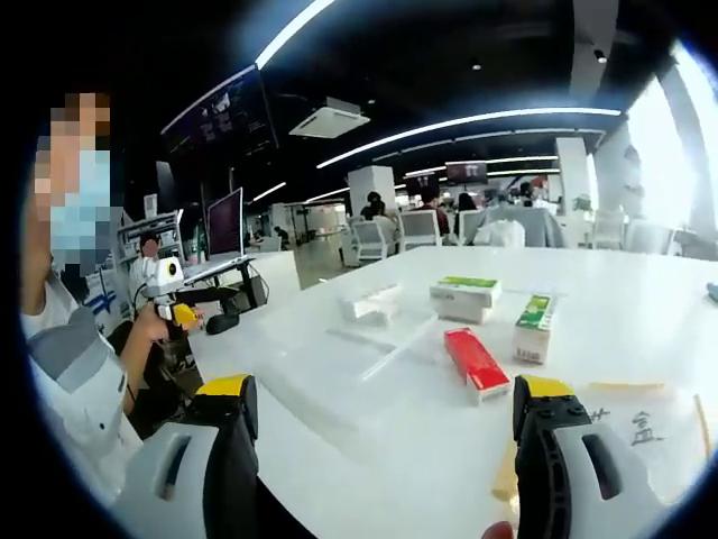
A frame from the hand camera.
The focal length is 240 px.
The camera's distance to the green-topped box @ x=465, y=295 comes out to 0.402 m.
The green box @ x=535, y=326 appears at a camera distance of 0.253 m.
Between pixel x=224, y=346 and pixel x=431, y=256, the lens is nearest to pixel x=224, y=346.
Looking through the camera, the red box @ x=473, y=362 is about 0.260 m away.
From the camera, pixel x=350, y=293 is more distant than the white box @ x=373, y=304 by 0.226 m.
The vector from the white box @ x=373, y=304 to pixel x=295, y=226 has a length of 5.515 m.
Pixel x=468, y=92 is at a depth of 2.704 m.
